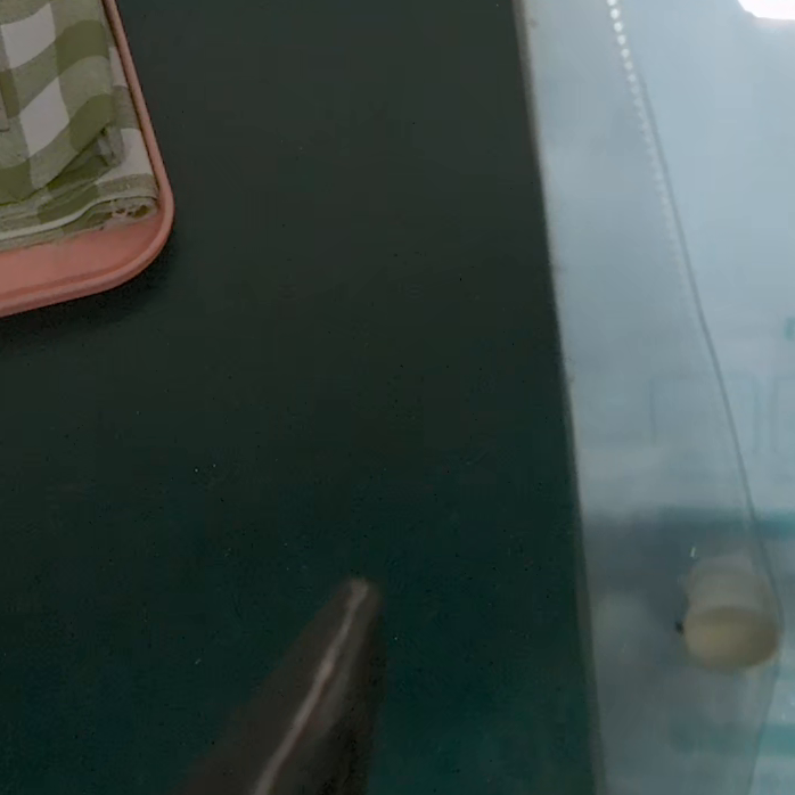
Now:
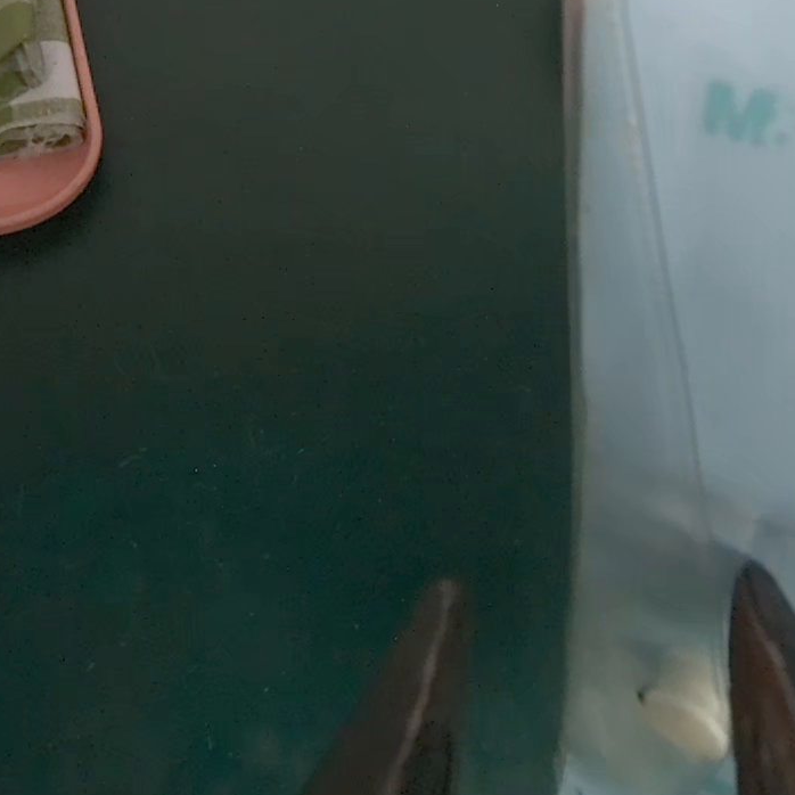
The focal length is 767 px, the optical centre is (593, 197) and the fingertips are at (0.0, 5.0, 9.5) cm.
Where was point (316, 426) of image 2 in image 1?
[378, 441]
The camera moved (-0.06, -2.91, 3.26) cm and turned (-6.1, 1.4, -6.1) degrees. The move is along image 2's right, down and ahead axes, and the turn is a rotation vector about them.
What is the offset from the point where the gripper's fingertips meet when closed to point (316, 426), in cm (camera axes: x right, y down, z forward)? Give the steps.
Same point in image 1: (378, 441)
Lens distortion: small
With the camera's turn undone = (378, 441) rotated by (6.1, -1.4, 6.1) degrees = (343, 331)
Disparity in y = 331 − 426 = -95 px
Pixels from centre = 331 − 197 = 134 px
Depth = (focal length × move down − pixels from centre × move ahead) / disparity = (767 × (-2.91) − 134 × 3.26) / (-95) = (-2231.97 − 436.84) / (-95) = -2668.81 / (-95) = 28.1 cm
Right of the camera ≈ -10.2 cm
Down from the camera ≈ 7.9 cm
From the fingertips = (right, down, depth) − fingertips = (-10.2, 7.9, 28.1) − (0.0, 5.0, 9.5) = (-10.2, 2.9, 18.6) cm
Between the fingers? no
